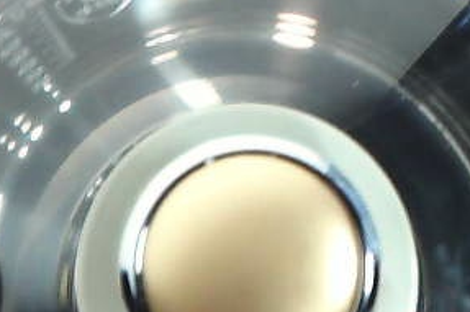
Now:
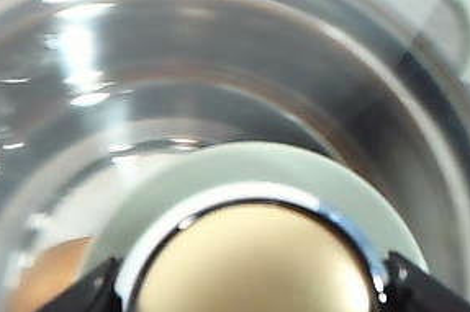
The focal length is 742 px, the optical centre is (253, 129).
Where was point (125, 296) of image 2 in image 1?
moved
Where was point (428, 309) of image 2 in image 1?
on the gripper
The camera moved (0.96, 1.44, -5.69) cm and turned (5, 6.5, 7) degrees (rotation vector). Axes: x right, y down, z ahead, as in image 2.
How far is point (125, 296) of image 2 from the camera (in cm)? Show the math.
Same point in image 1: it moved, so can't triangulate
Estimated depth ≈ 11.2 cm
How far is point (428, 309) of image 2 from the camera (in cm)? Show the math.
Same point in image 1: it moves with the camera, so can't triangulate
Estimated depth ≈ 10.6 cm
